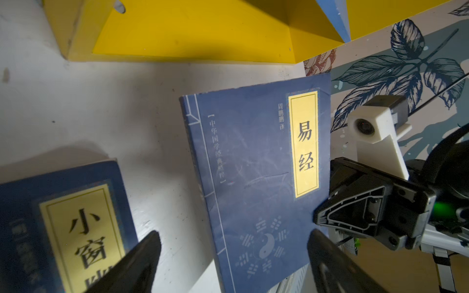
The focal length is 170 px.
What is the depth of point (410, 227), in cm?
16.7
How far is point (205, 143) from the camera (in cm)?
11.1
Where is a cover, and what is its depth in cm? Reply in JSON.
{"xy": [258, 129], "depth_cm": 12.7}
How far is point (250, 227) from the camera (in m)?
0.14
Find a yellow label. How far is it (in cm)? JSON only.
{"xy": [79, 216], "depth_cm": 9.9}
